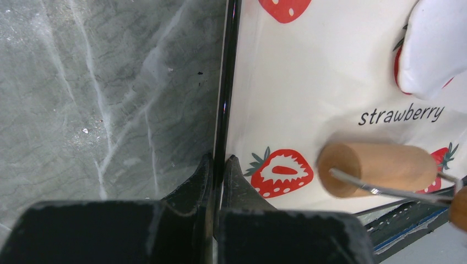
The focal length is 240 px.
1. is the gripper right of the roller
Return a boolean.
False
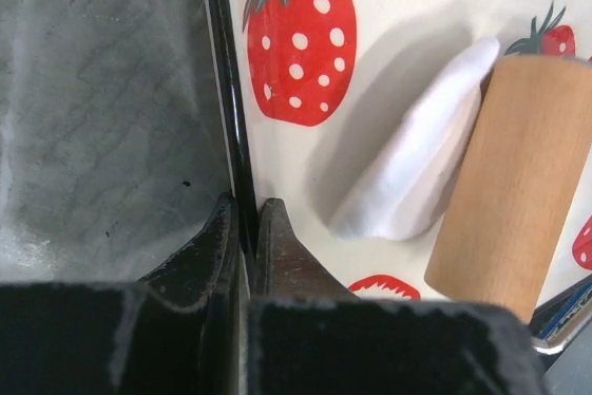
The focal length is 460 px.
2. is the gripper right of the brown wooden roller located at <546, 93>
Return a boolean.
False
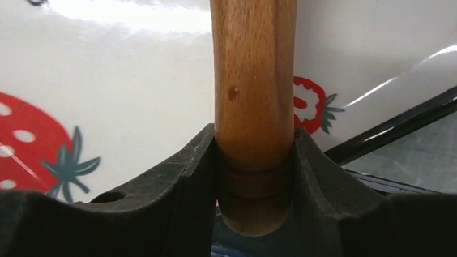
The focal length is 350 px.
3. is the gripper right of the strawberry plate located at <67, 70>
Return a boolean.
True
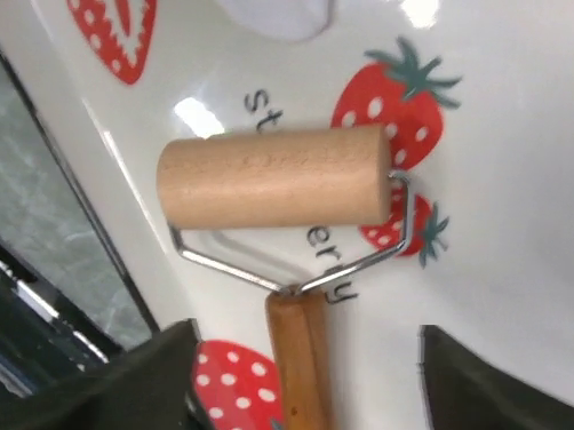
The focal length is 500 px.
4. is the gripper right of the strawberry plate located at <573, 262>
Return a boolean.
False
